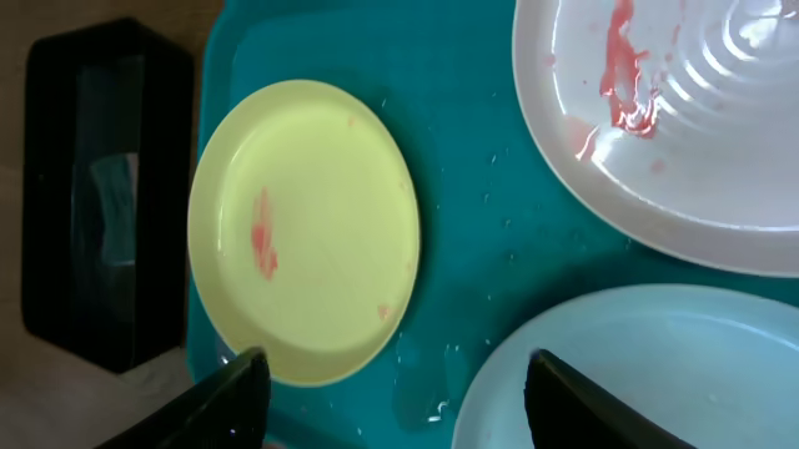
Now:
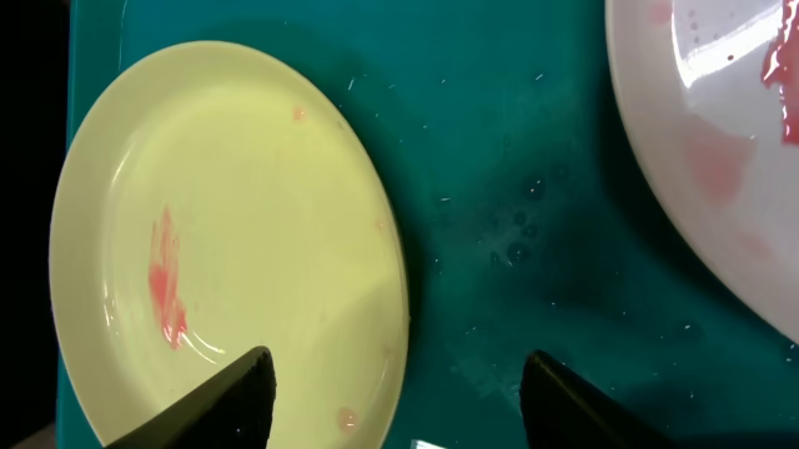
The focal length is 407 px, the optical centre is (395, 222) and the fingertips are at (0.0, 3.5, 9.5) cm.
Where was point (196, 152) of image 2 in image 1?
[285, 150]
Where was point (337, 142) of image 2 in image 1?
[375, 138]
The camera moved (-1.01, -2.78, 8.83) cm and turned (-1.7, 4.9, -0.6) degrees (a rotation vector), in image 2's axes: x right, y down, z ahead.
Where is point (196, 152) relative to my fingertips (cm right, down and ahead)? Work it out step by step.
Match in image 1: (285, 150)
Lens distortion: small
Without the rotation = (285, 150) rotated by (1.7, -4.9, 0.6) degrees = (247, 134)
Parallax in x = 247 - 196 = 51 px
Pixels from centre = 247 - 395 = -148 px
Depth = (focal length * move right - pixels from centre * move ahead) / parallax = (407 * (-1.01) - (-148) * 8.83) / 51 = (-411.07 - (-1306.84)) / 51 = 895.77 / 51 = 17.6 cm
Right of the camera = (x - centre x) * depth / focal length = (196 - 395) * 17.6 / 407 = -8.6 cm
Down from the camera = (y - centre y) * depth / focal length = (152 - 222) * 17.6 / 407 = -3.0 cm
From the fingertips = (right, down, depth) - fingertips = (-8.6, -3.0, 17.6) - (0.0, 3.5, 9.5) = (-8.6, -6.5, 8.1) cm
Between the fingers? no
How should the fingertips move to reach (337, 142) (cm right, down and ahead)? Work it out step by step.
Match in image 1: (375, 138)
Lens distortion: small
Without the rotation = (375, 138) rotated by (1.7, -4.9, 0.6) degrees = (341, 124)
Parallax in y = 124 - 142 = -18 px
Pixels from centre = 124 - 222 = -98 px
Depth = (focal length * move down - pixels from centre * move ahead) / parallax = (407 * (-2.78) - (-98) * 8.83) / (-18) = (-1131.46 - (-865.34)) / (-18) = -266.12 / (-18) = 14.8 cm
Right of the camera = (x - centre x) * depth / focal length = (337 - 395) * 14.8 / 407 = -2.1 cm
Down from the camera = (y - centre y) * depth / focal length = (142 - 222) * 14.8 / 407 = -2.9 cm
From the fingertips = (right, down, depth) - fingertips = (-2.1, -2.9, 14.8) - (0.0, 3.5, 9.5) = (-2.1, -6.4, 5.3) cm
Between the fingers? no
